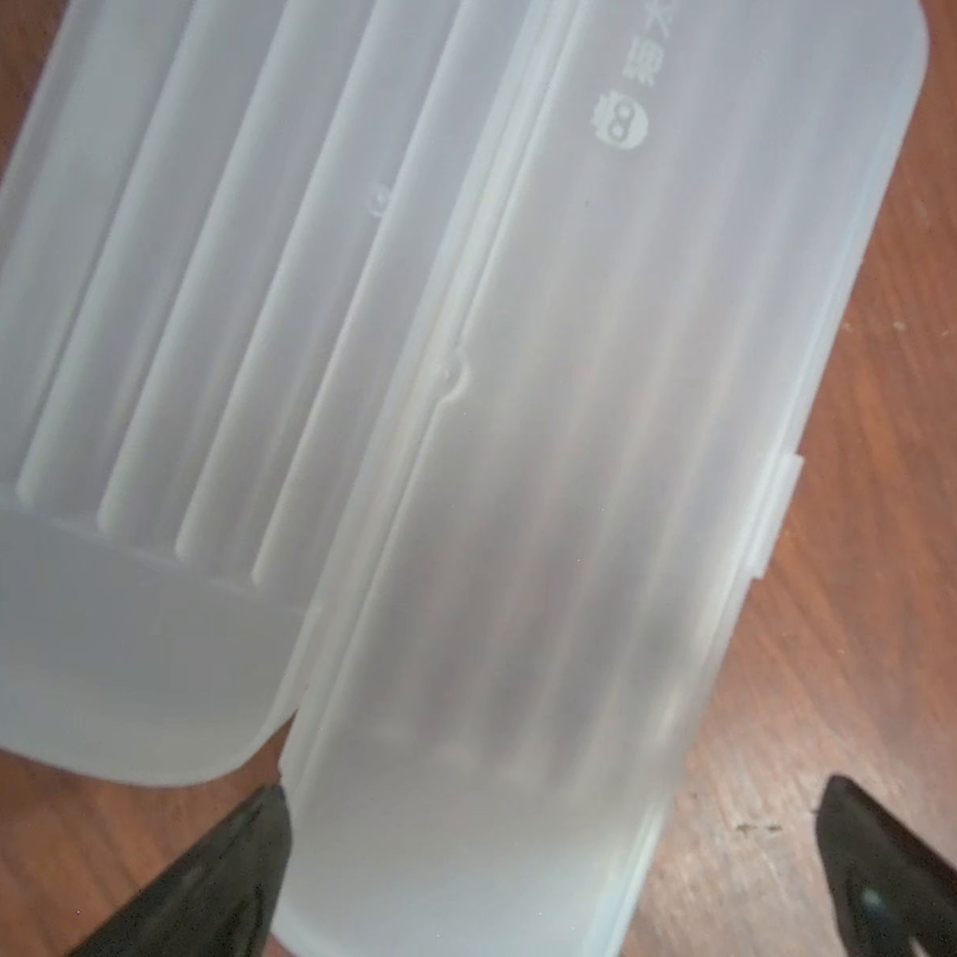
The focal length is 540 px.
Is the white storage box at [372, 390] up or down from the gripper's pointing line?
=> up
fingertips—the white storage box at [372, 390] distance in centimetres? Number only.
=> 8.3
